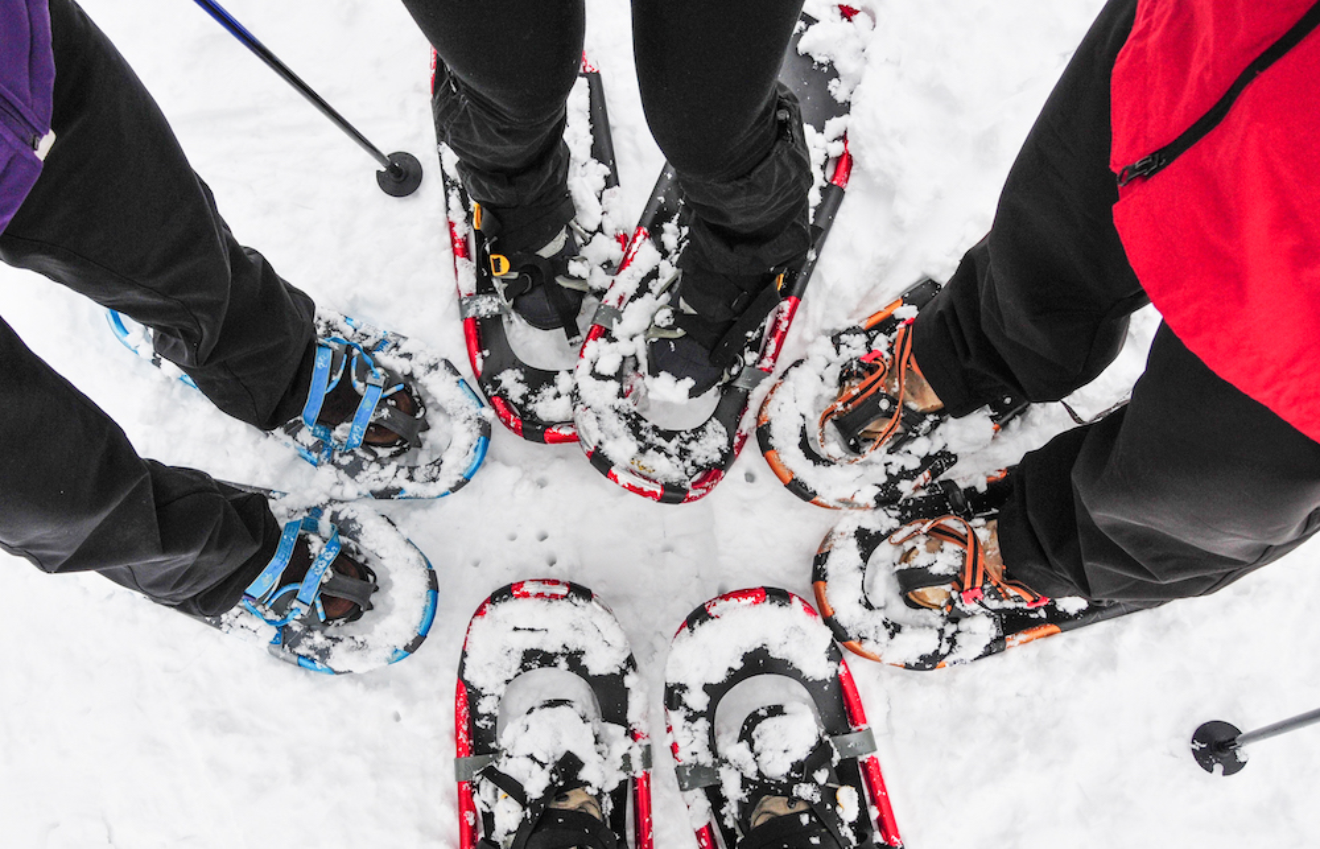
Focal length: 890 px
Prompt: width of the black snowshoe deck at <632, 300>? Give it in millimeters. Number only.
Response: 205

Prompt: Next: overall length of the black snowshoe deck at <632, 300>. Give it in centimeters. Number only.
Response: 60.0

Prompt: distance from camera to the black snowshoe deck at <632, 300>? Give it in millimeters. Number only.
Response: 1022

